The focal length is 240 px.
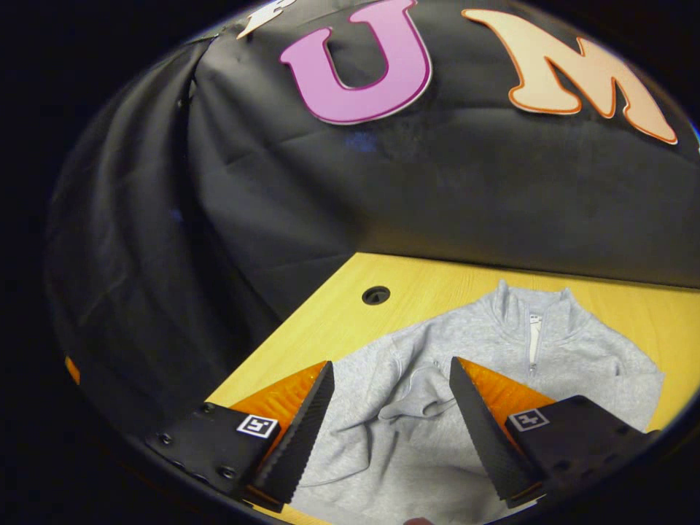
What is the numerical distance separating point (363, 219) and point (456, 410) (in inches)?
17.22

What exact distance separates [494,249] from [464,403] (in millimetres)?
366

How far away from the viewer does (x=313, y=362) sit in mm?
334

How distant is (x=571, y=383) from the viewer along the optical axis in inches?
5.49

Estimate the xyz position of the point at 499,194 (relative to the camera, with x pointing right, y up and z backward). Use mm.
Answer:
(240, 133, -314)

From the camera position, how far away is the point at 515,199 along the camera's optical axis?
0.30 meters

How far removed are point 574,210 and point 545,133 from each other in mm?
154

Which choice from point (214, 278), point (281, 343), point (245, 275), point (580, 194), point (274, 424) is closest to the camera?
point (274, 424)

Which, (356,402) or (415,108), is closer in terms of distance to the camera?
(356,402)

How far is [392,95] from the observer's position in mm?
287

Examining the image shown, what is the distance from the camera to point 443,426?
175 mm

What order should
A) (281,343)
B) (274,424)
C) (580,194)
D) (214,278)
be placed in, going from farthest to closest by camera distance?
(214,278), (281,343), (580,194), (274,424)

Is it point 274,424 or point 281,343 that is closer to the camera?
point 274,424

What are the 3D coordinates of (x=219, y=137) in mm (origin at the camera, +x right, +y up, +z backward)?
(-408, 412, -515)

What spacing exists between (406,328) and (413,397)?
131 millimetres

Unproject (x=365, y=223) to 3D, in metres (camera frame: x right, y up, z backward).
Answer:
(0.033, 0.097, -0.506)

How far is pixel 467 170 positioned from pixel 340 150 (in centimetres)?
24.4

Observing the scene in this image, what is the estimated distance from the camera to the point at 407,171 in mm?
381

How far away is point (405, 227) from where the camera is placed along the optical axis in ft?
1.51

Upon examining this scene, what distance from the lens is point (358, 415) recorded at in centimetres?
21.0

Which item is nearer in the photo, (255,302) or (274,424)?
(274,424)

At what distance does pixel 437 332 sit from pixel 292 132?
52.8cm

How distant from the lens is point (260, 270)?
73.8 cm
